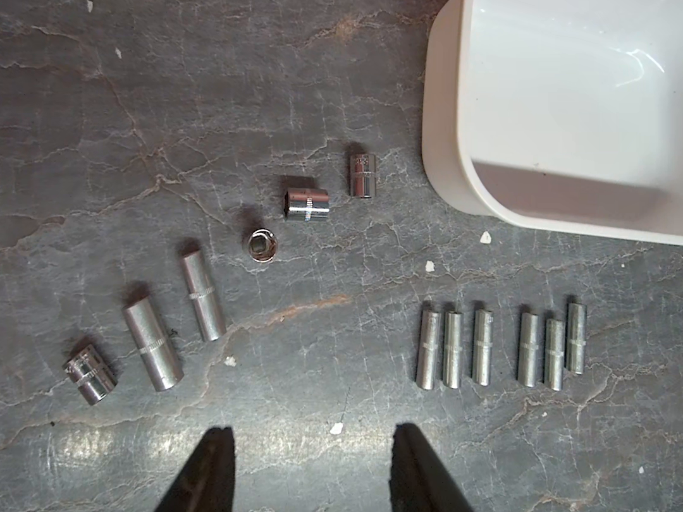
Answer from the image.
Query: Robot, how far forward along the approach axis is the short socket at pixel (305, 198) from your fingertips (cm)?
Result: 16.8 cm
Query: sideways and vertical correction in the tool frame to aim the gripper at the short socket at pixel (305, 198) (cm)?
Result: 0.4 cm left, 2.4 cm down
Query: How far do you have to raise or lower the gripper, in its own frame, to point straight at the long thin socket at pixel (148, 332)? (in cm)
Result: 7.5 cm down
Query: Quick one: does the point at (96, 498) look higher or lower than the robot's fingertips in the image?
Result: lower
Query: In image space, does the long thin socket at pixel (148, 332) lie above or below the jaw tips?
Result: above
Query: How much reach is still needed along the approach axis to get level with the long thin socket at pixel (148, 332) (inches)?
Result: 4.5 in
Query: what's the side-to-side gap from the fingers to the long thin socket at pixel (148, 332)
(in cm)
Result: 8.8 cm left
